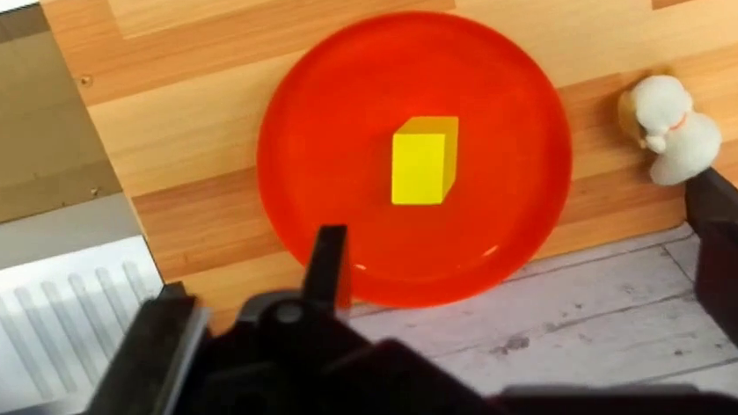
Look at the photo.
1. What's the depth of point (645, 237) in this frame in millimeters? Format: JSON
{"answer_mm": 392}
2. What's the depth of point (699, 403) in this frame in millimeters? Format: JSON
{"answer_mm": 93}
3. What's the depth of point (44, 214) in this frame in millimeters? Format: JSON
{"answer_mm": 533}
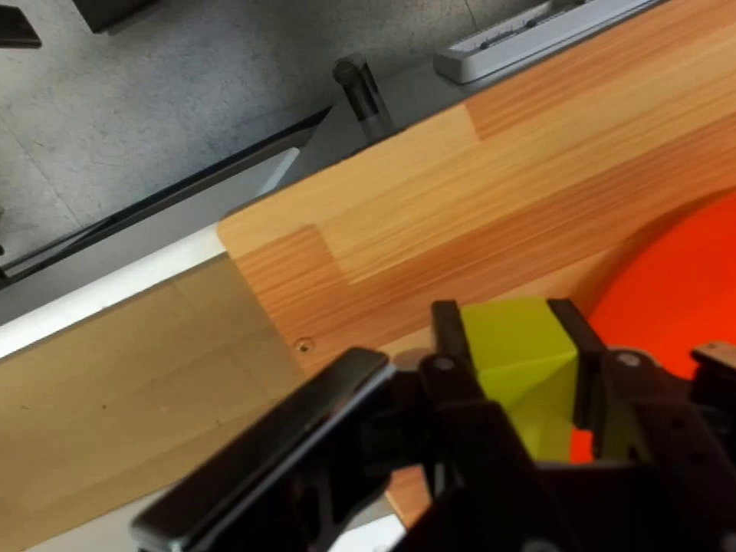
4. What's the depth of point (418, 303) in this frame in millimeters? Format: JSON
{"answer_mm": 236}
5. What's the depth of point (637, 62) in this frame in millimeters? Format: JSON
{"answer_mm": 194}
6. What's the depth of point (274, 431) in this frame in millimeters? Format: JSON
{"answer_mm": 103}
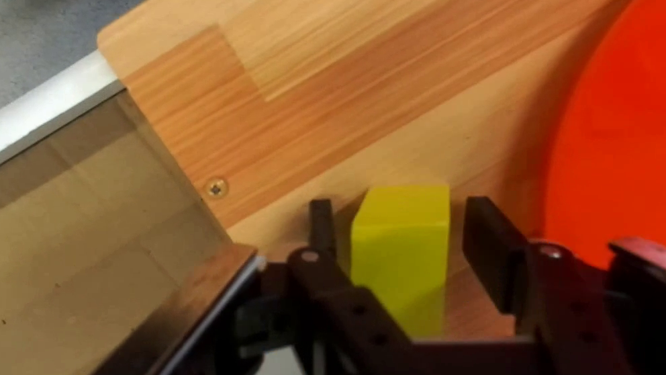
7. What's the depth of point (496, 79) in this frame in millimeters? Format: JSON
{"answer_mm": 173}
8. What's the depth of point (245, 20) in this frame in millimeters? Format: JSON
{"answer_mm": 159}
9. What's the depth of point (403, 241) in this frame in millimeters? Format: JSON
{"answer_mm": 147}
